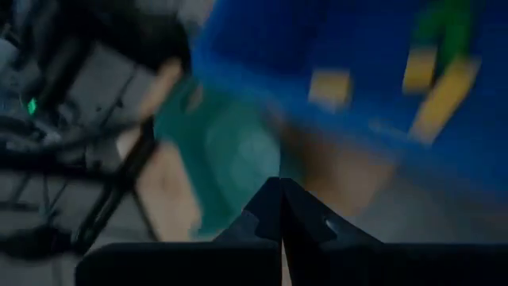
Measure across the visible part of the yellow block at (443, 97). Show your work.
True size ~ 3.5 cm
Opposite edges: (433, 90), (457, 107)
Apparent size = sqrt((457 - 433)**2 + (107 - 90)**2) = 29 px
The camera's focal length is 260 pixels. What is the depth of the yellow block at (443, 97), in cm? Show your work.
Distance from the camera = focal length * true size / apparent size = 260 * 3.5 / 29 = 31.4 cm
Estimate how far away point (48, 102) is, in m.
0.830
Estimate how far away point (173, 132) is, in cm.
50.0
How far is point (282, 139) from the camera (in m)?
0.458
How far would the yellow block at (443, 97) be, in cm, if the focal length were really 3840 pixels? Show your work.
Distance from the camera = focal length * true size / apparent size = 3840 * 3.5 / 29 = 463.4 cm
